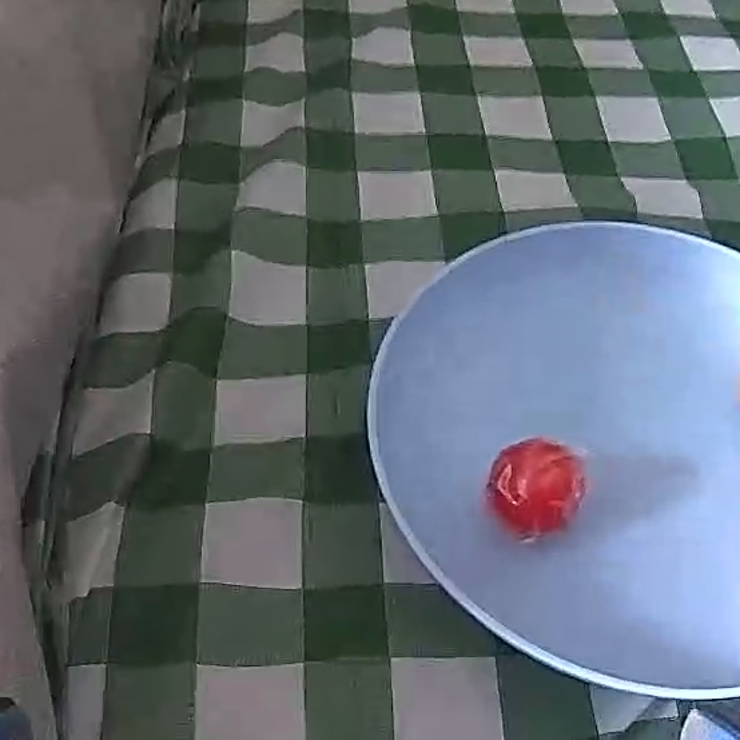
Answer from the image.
Q1. If the camera swivels sideways, in which direction, left or right, is the smooth pale-blue plate at (609, 341) lost before it is ever centred? Answer in JSON.
A1. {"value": "left"}

Q2. If you stood in front of the camera facing into its lens, which hand would be on the side of the smooth pale-blue plate at (609, 341): left or right? Answer in JSON.
A2. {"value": "left"}

Q3. If you ran np.flipud on the photo, which side would the round red fruit at (536, 478) appear on, left or right? Answer in JSON.
A3. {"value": "right"}

